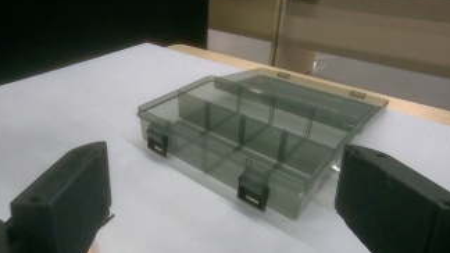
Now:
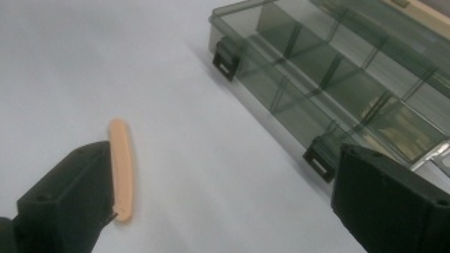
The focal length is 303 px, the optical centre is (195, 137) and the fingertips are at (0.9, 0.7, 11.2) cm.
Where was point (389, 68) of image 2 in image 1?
[287, 118]
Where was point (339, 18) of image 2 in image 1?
[239, 93]
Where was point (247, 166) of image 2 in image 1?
[194, 217]
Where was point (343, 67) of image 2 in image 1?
[251, 125]
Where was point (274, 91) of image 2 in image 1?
[200, 153]
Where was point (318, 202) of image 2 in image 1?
[260, 229]
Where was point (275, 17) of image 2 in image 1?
[192, 103]
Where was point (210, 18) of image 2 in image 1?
[138, 113]
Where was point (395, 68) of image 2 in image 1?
[290, 117]
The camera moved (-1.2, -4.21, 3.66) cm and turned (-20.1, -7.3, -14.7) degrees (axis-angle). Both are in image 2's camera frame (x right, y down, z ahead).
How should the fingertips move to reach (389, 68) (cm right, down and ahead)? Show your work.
In image 1: (287, 118)
Lens distortion: small
Corrected for the turn = (287, 118) rotated by (20.1, 7.3, 14.7) degrees = (357, 35)
Shift in y = 35 − 68 = -33 px
Pixels from centre = 35 − 137 = -102 px
Depth = (focal length × move down − pixels from centre × move ahead) / shift = (303 × (-4.21) − (-102) × 3.66) / (-33) = (-1275.63 − (-373.32)) / (-33) = -902.31 / (-33) = 27.3 cm
Right of the camera ≈ 17.7 cm
Down from the camera ≈ -6.3 cm
Offset = (right, down, depth) − fingertips = (17.7, -6.3, 27.3) − (0.9, 0.7, 11.2) = (16.8, -7.0, 16.1) cm
Between the fingers? no
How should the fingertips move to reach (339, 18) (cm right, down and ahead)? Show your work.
In image 1: (239, 93)
Lens distortion: small
Corrected for the turn = (239, 93) rotated by (20.1, 7.3, 14.7) degrees = (313, -8)
Shift in x = 313 − 339 = -26 px
Pixels from centre = 313 − 195 = 118 px
Depth = (focal length × move right − pixels from centre × move ahead) / shift = (303 × (-1.2) − 118 × 3.66) / (-26) = (-363.6 − 431.88) / (-26) = -795.48 / (-26) = 30.6 cm
Right of the camera ≈ 14.7 cm
Down from the camera ≈ -12.1 cm
Offset = (right, down, depth) − fingertips = (14.7, -12.1, 30.6) − (0.9, 0.7, 11.2) = (13.8, -12.8, 19.4) cm
Between the fingers? no
